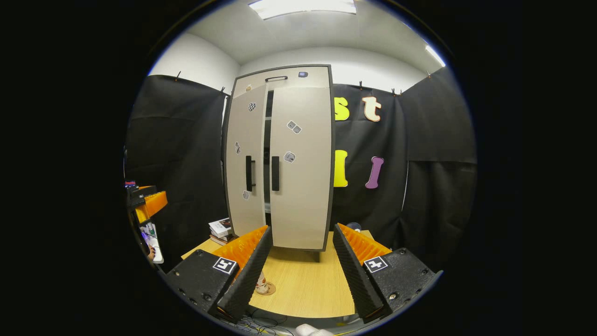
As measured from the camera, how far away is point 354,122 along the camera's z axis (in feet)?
3.35

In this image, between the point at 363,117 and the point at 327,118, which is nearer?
the point at 327,118

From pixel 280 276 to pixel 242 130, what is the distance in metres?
0.78

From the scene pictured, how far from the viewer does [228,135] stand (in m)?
0.61

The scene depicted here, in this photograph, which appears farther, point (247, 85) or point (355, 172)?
point (355, 172)

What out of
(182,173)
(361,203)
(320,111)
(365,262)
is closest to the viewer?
(365,262)

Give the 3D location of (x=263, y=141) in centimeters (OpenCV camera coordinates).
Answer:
(-14.2, -17.5, 54.2)

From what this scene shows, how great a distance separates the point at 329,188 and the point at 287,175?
17.2 centimetres

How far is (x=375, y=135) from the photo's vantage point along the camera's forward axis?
1016mm

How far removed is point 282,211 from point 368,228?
103.6 cm

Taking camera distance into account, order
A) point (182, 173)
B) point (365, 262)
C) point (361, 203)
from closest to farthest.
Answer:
point (365, 262), point (182, 173), point (361, 203)

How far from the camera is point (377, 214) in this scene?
1132 millimetres

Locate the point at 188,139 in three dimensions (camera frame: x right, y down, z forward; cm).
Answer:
(-89.0, -36.2, 80.9)

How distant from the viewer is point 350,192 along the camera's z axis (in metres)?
1.12

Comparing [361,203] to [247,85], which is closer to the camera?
[247,85]

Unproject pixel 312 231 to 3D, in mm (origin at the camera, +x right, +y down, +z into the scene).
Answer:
(57, 255, 567)

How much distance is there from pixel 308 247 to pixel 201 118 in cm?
133.2

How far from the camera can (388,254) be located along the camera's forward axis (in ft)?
0.23

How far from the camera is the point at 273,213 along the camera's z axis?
0.56 meters

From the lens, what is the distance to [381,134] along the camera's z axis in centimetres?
100.5

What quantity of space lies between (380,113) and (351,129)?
0.38m

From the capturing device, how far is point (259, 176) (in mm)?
558

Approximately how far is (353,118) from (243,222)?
117.8 cm
